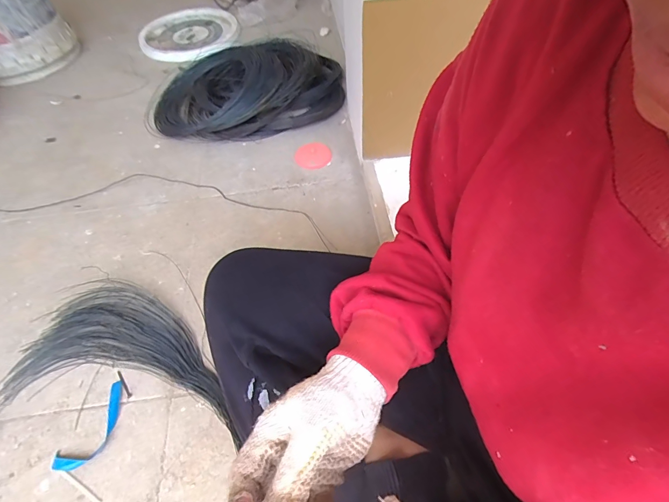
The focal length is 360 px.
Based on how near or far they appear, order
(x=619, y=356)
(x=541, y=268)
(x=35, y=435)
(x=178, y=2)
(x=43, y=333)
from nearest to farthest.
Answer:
(x=619, y=356) < (x=541, y=268) < (x=35, y=435) < (x=43, y=333) < (x=178, y=2)

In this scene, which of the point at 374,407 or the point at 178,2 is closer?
the point at 374,407

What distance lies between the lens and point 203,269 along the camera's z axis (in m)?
0.631

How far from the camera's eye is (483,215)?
0.813 feet

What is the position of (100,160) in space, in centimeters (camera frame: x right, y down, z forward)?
(-48.9, -18.9, 76.8)

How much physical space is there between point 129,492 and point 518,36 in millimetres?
605

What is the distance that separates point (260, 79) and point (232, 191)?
0.967ft

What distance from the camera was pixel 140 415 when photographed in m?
0.507

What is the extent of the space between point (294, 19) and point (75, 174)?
0.866 metres

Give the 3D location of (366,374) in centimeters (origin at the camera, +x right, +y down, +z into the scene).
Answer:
(2.6, 10.1, 29.8)

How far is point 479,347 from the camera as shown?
0.268 m

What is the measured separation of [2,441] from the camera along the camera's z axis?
0.487 metres

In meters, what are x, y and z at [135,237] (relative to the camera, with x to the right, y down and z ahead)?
(-0.365, -0.026, 0.672)

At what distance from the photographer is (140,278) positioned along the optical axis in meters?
0.620

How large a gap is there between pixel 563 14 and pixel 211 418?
0.549 metres

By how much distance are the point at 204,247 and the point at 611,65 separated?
2.014 feet

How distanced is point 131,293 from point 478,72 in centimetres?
58.3

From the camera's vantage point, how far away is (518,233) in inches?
8.83

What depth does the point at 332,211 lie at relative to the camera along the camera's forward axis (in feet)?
2.302

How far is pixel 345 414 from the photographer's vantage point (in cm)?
27.0

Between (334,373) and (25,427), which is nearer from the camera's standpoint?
(334,373)

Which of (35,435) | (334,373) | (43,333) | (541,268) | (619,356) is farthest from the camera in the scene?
(43,333)

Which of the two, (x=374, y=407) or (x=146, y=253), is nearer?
(x=374, y=407)
